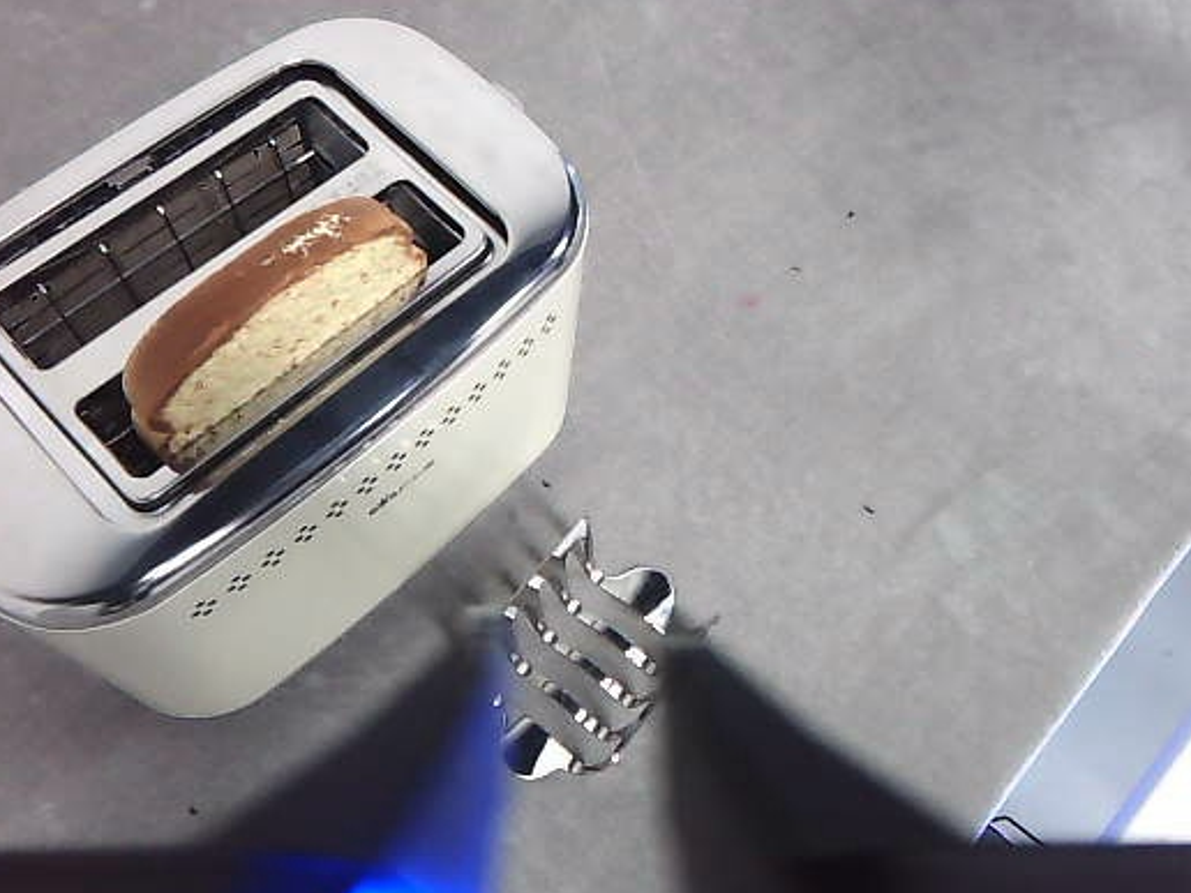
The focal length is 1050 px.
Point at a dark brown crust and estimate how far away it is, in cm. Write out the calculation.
Position in the image: (227, 298)
Edges: (130, 400), (381, 204)
Apparent size = √((381 - 130)² + (400 - 204)²) = 318 px
Actual size ≈ 9.6 cm
Distance = focal length × actual size / apparent size = 1050 × 9.6 / 318 = 31.7 cm
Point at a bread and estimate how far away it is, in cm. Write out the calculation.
Position in the image: (340, 268)
Edges: (134, 419), (403, 220)
Apparent size = √((403 - 134)² + (419 - 220)²) = 335 px
Actual size ≈ 10.2 cm
Distance = focal length × actual size / apparent size = 1050 × 10.2 / 335 = 32.0 cm
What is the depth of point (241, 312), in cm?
30.4
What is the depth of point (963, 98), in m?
0.67
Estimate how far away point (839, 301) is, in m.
0.60
